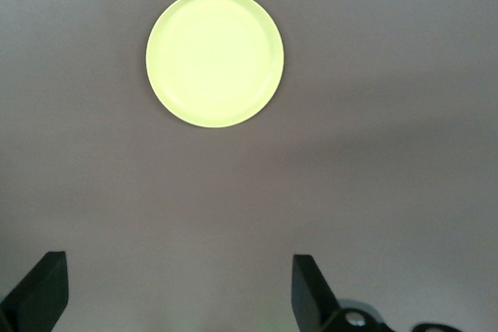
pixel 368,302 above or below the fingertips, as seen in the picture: below
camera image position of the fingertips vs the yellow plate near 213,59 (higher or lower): lower
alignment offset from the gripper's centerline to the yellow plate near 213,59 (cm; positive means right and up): [+2.1, +10.6]
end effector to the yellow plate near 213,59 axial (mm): 375
